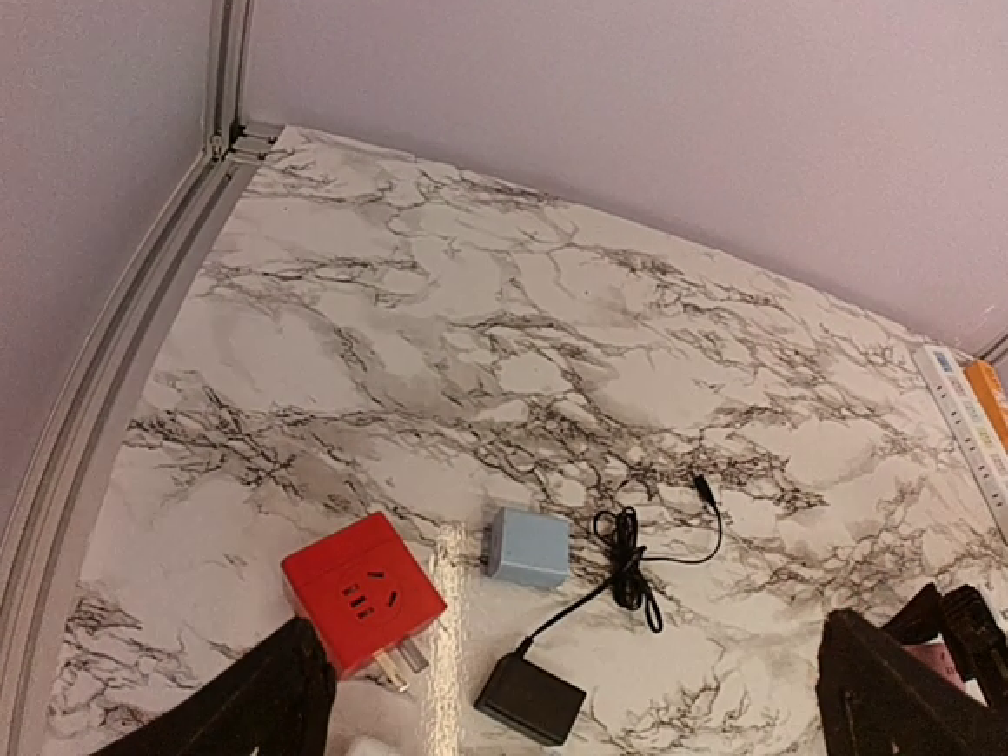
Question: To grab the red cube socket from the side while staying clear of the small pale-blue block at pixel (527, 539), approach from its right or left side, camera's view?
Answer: left

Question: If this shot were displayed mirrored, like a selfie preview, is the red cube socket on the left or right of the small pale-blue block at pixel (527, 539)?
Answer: right

